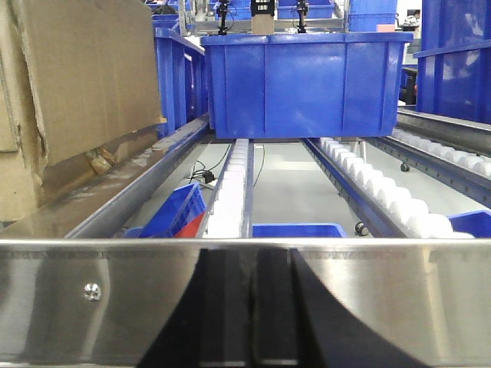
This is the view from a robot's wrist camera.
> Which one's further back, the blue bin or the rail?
The blue bin.
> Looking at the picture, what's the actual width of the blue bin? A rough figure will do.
Roughly 18 cm.
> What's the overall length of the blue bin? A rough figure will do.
I make the blue bin about 33 cm.
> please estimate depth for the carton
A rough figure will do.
The carton sits about 31 cm away.
